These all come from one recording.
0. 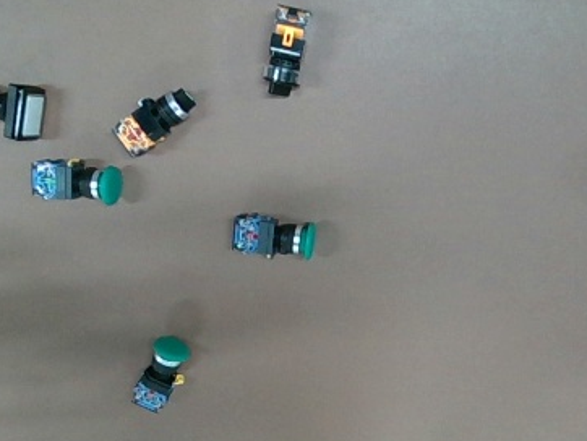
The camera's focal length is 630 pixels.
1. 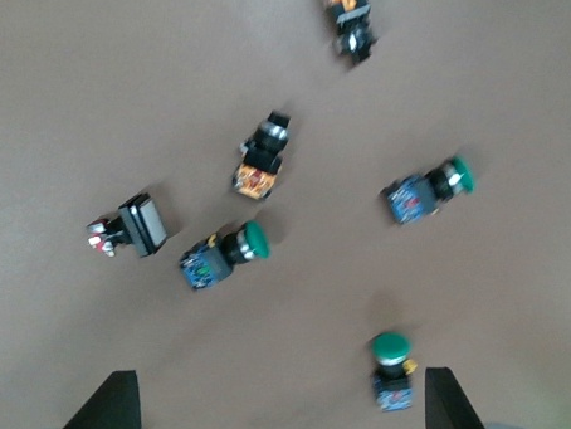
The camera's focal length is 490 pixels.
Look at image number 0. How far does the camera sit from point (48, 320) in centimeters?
68.4cm
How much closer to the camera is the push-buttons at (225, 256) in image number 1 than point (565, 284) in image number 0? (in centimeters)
16.9cm
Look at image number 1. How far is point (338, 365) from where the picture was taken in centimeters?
51.9cm
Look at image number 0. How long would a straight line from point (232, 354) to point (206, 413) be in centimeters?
8.1cm
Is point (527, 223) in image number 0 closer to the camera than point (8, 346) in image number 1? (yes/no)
No
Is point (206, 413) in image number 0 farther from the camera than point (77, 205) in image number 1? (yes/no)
Yes
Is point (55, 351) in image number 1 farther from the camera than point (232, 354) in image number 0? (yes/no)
No
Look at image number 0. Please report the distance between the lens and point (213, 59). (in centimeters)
61.0cm
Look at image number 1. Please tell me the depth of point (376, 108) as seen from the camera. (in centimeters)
43.9cm
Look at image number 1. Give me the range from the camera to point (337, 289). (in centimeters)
49.2cm
